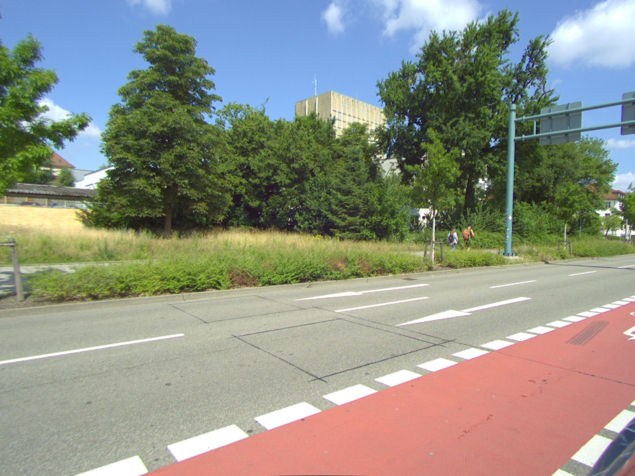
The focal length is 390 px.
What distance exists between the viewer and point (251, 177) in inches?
1096

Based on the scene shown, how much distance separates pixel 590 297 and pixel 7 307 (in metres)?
12.5

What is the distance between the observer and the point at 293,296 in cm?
932

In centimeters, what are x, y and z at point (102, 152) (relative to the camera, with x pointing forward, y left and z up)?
(1936, 1056, 401)

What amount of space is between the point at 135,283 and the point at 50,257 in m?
6.87

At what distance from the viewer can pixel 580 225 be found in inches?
1697

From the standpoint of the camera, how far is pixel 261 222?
3011 centimetres

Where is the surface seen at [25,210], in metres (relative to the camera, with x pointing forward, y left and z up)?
(24.58, 18.12, 1.65)

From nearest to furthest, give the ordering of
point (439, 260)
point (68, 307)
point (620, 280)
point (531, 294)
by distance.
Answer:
point (68, 307) < point (531, 294) < point (620, 280) < point (439, 260)

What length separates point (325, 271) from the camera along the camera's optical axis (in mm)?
12505

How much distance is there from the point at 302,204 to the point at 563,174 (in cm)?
2828

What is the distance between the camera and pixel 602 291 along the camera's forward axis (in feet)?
34.1

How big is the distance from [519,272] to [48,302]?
15.3m

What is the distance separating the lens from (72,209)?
26270 mm

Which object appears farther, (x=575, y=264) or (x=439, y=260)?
(x=575, y=264)

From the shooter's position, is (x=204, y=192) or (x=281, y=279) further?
(x=204, y=192)

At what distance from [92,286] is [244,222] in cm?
2194

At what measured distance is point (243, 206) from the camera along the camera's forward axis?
104ft

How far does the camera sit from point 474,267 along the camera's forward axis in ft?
53.7

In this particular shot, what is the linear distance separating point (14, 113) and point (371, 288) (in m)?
8.55

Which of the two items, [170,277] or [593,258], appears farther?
[593,258]

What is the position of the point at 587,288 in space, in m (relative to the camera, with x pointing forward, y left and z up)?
(11.12, -7.66, -1.36)

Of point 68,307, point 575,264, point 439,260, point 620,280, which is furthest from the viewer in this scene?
point 575,264
